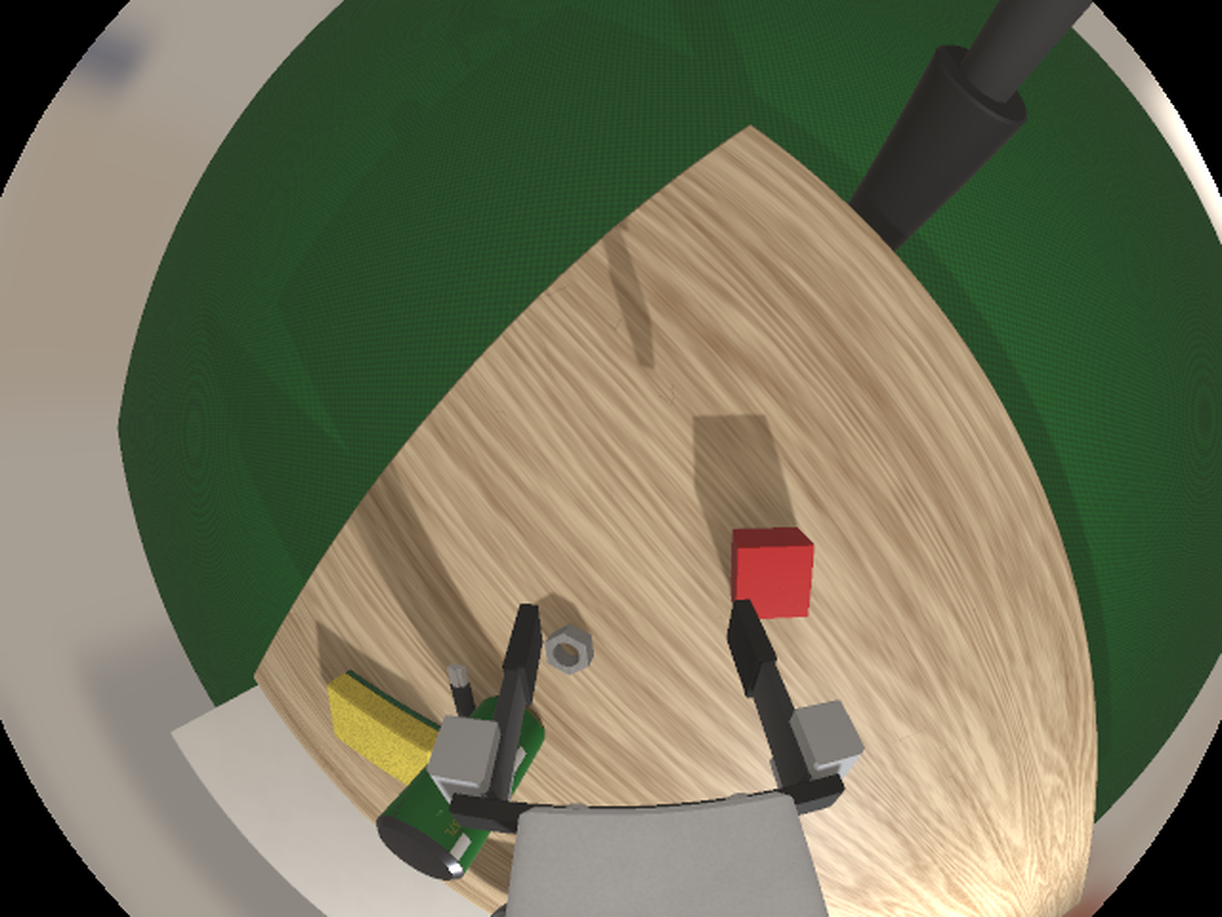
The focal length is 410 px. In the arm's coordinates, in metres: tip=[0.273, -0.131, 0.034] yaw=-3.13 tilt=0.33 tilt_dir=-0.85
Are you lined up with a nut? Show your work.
Nut: at (564, 658)
Spot straight below the gripper: (658, 560)
Error right in the picture: about -0.055 m
Error up in the picture: about -0.066 m
Picture right, in the arm's axes = (cos(yaw), sin(yaw)) = (cos(-3.13), sin(-3.13)) = (-1.000, -0.012)
Picture up, in the arm's axes = (-sin(yaw), cos(yaw)) = (0.012, -1.000)
Move = error right * picture right + error up * picture up = -0.055 * (-1.000, -0.012) + (-0.066) * (0.012, -1.000) = (0.054, 0.067) m
New position = tip + move = (0.273, -0.131) + (0.054, 0.067) = (0.327, -0.064) m
Distance to move = sqrt(0.054^2 + 0.067^2) = 0.086 m
Lined up (within 0.02 m)? 0.086 >= 0.02, so no
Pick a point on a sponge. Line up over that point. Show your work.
Sponge: at (380, 726)
Spot straight below the gripper: (658, 560)
Error right in the picture: about -0.208 m
Error up in the picture: about -0.159 m
Picture right, in the arm's axes = (cos(yaw), sin(yaw)) = (cos(-3.13), sin(-3.13)) = (-1.000, -0.012)
Picture up, in the arm's axes = (-sin(yaw), cos(yaw)) = (0.012, -1.000)
Move = error right * picture right + error up * picture up = -0.208 * (-1.000, -0.012) + (-0.159) * (0.012, -1.000) = (0.206, 0.161) m
New position = tip + move = (0.273, -0.131) + (0.206, 0.161) = (0.479, 0.030) m
Distance to move = sqrt(0.206^2 + 0.161^2) = 0.261 m
Already lined up (within 0.02 m)? 0.261 >= 0.02, so no
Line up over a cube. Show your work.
Cube: at (772, 570)
Spot straight below the gripper: (658, 560)
Error right in the picture: about 0.057 m
Error up in the picture: about 0.009 m (as if seen from straight overhead; perspective puts the point's pixel below the landing spot)
Picture right, in the arm's axes = (cos(yaw), sin(yaw)) = (cos(-3.13), sin(-3.13)) = (-1.000, -0.012)
Picture up, in the arm's axes = (-sin(yaw), cos(yaw)) = (0.012, -1.000)
Move = error right * picture right + error up * picture up = 0.057 * (-1.000, -0.012) + 0.009 * (0.012, -1.000) = (-0.057, -0.010) m
New position = tip + move = (0.273, -0.131) + (-0.057, -0.010) = (0.216, -0.141) m
Distance to move = sqrt((-0.057)^2 + (-0.010)^2) = 0.058 m
Already lined up (within 0.02 m)? 0.058 >= 0.02, so no
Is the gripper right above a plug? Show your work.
Plug: at (461, 690)
Spot straight below the gripper: (658, 560)
Error right in the picture: about -0.131 m
Error up in the picture: about -0.107 m
Picture right, in the arm's axes = (cos(yaw), sin(yaw)) = (cos(-3.13), sin(-3.13)) = (-1.000, -0.012)
Picture up, in the arm's axes = (-sin(yaw), cos(yaw)) = (0.012, -1.000)
Move = error right * picture right + error up * picture up = -0.131 * (-1.000, -0.012) + (-0.107) * (0.012, -1.000) = (0.130, 0.109) m
New position = tip + move = (0.273, -0.131) + (0.130, 0.109) = (0.403, -0.022) m
Distance to move = sqrt(0.130^2 + 0.109^2) = 0.170 m
Lined up (within 0.02 m)? 0.170 >= 0.02, so no
